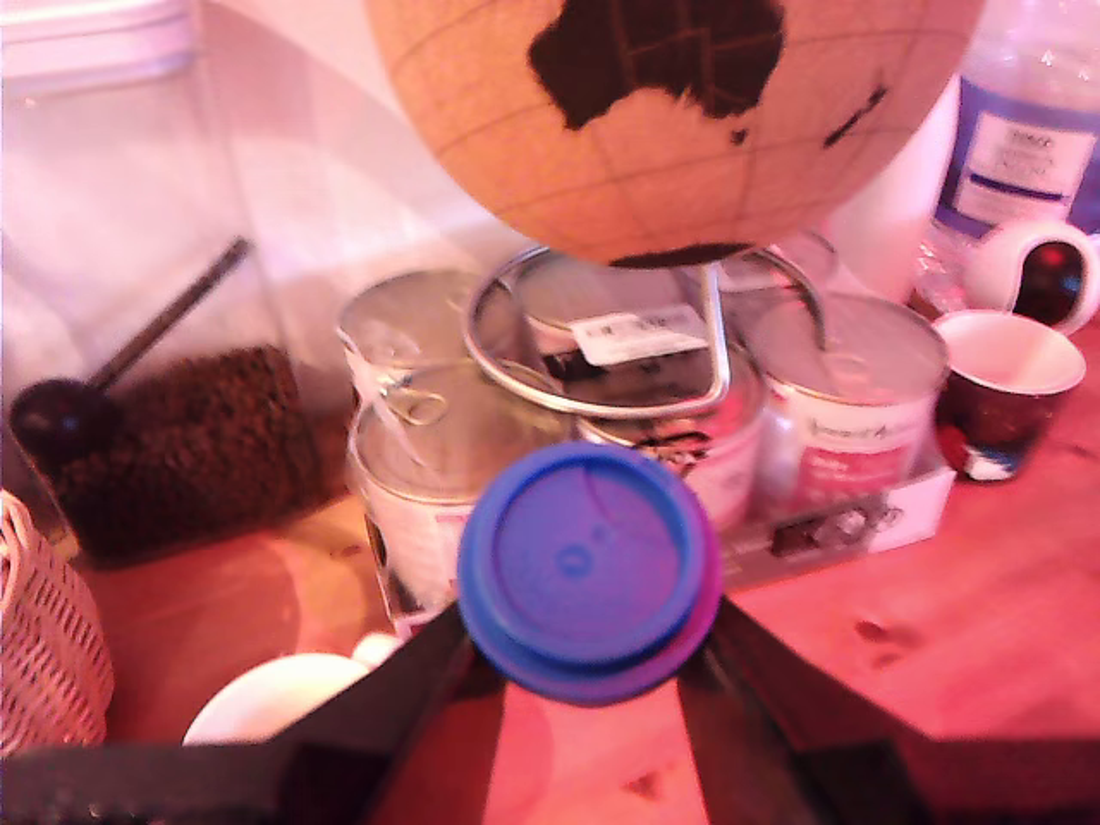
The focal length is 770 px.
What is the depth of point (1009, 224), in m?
0.520
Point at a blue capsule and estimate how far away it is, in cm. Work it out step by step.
Position in the image: (588, 569)
Edges: (530, 690), (645, 459)
Size in the image = sqrt((645 - 530)^2 + (690 - 459)^2) = 258 px
Real size: about 3.1 cm
Depth = focal length * real size / size in the image = 770 * 3.1 / 258 = 9.3 cm
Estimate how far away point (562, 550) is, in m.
0.093
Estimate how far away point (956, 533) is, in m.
0.456
